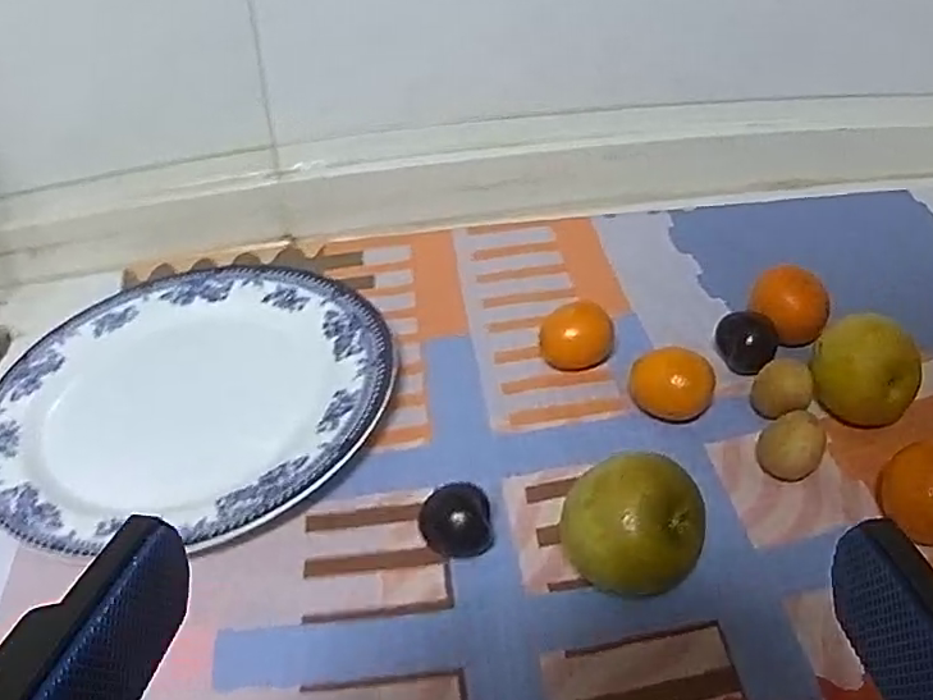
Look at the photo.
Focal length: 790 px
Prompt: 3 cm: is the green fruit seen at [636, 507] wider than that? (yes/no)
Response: Yes.

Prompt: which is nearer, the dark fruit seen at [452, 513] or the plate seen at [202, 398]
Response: The dark fruit.

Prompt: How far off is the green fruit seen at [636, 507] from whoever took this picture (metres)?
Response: 0.240 m.

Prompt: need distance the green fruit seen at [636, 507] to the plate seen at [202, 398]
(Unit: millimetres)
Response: 223 mm.

